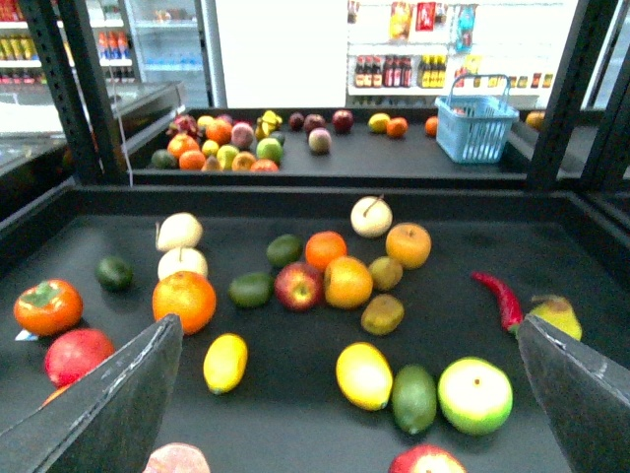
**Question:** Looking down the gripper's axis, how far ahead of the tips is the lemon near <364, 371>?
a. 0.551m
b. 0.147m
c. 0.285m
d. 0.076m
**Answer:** c

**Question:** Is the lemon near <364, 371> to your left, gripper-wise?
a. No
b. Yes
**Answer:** a

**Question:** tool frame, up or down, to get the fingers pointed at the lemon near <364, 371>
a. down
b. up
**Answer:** a

